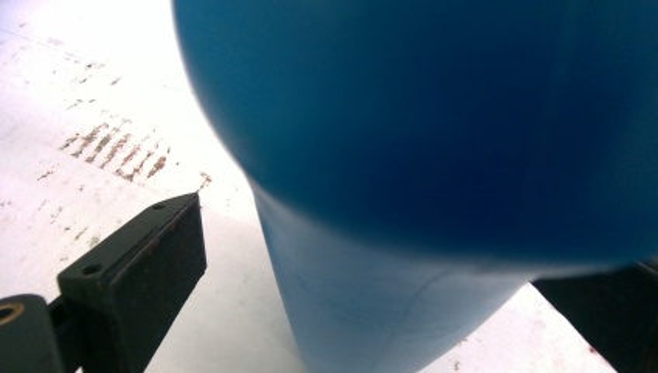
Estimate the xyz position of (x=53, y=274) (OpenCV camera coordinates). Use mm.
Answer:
(-142, 45, 173)

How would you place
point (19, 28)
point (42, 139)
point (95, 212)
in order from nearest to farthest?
1. point (95, 212)
2. point (42, 139)
3. point (19, 28)

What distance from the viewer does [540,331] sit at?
160 mm

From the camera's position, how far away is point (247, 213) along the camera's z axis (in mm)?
193

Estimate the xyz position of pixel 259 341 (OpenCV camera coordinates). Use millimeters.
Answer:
(-32, 72, 157)

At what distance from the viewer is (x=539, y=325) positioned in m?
0.161

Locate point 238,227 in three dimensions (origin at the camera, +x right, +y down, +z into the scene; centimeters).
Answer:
(-5.0, 2.3, 18.8)

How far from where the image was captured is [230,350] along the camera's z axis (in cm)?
15.4

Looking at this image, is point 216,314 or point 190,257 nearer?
point 190,257

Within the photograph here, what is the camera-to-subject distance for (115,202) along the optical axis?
7.70 inches

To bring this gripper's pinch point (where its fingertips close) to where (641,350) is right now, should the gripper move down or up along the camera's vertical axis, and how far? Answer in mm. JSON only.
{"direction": "down", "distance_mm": 25}

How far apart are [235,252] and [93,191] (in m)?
0.097

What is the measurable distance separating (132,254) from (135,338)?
0.052 feet

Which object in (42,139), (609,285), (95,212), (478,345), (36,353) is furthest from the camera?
(42,139)

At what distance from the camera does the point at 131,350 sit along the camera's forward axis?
0.062 metres

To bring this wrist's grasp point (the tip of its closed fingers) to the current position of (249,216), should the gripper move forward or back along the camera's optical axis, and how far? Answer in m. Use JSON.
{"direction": "forward", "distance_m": 0.080}

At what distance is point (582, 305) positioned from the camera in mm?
74

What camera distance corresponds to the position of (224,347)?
0.508 feet

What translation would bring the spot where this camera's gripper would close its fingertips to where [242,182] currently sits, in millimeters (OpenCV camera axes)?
(-61, -9, 91)

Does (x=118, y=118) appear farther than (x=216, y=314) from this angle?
Yes

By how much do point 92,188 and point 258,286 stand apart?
0.397ft

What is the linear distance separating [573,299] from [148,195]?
0.671 ft

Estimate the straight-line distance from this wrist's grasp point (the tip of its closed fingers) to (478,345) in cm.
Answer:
10.1

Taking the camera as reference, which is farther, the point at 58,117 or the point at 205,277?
the point at 58,117

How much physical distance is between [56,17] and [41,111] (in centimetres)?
12.2

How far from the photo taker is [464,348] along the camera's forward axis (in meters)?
0.156

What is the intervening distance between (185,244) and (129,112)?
0.641ft
